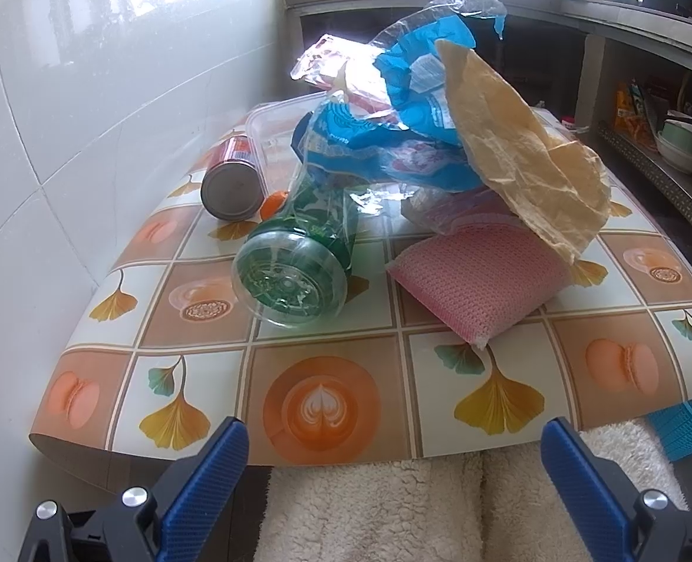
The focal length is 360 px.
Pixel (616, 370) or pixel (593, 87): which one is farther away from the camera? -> Looks like pixel (593, 87).
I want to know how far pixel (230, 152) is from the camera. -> Close to 36.4 centimetres.
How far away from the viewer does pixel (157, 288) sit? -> Estimated at 32.7 centimetres.
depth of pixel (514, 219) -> Maybe 24.2 centimetres.
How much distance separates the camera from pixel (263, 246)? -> About 22.9 centimetres.
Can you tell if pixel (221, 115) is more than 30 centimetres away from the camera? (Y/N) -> Y.
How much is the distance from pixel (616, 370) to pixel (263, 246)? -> Around 25.8 centimetres, point to point.
